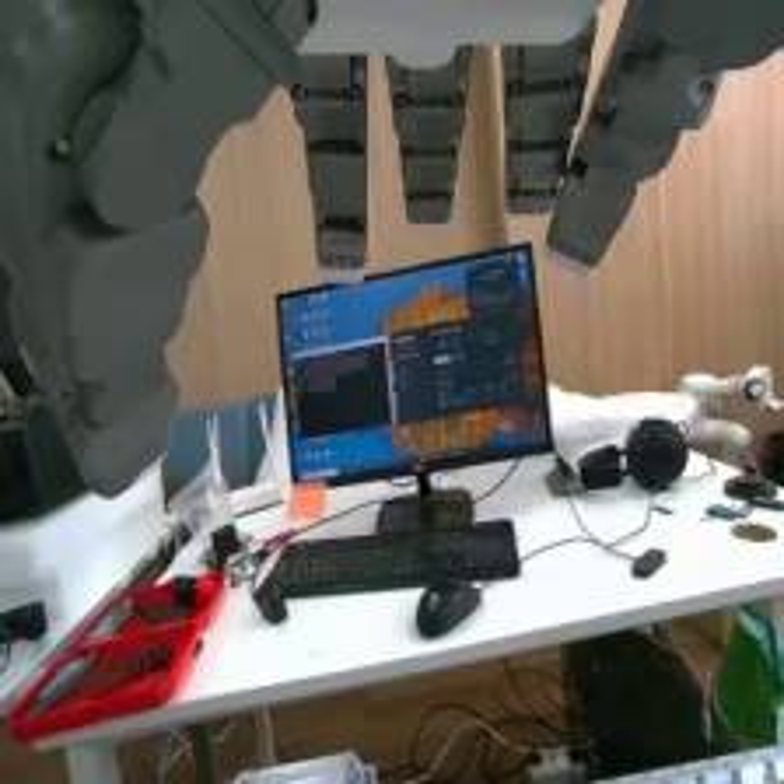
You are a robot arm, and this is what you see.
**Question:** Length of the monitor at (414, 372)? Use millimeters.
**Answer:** Around 543 millimeters long.

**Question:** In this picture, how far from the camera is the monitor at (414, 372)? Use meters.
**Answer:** Maybe 0.996 meters.

